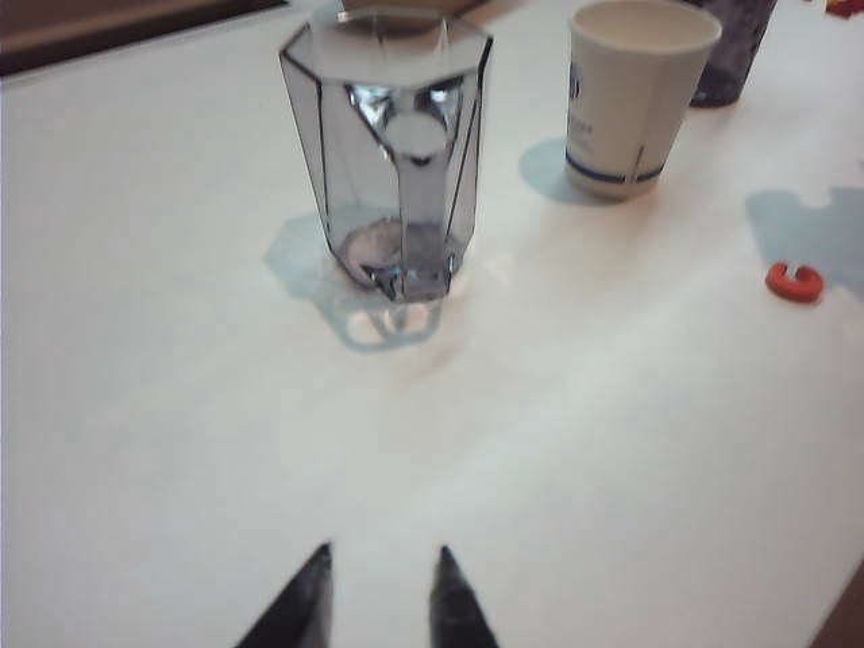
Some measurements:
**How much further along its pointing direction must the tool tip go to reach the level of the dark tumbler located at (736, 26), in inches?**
14.1in

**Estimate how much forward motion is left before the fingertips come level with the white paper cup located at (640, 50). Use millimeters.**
233mm

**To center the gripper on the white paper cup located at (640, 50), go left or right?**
right

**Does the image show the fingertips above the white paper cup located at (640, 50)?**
no

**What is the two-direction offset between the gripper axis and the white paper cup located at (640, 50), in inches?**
3.7in right, then 2.1in up

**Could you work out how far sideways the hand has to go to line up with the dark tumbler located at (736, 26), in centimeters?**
18.7cm right

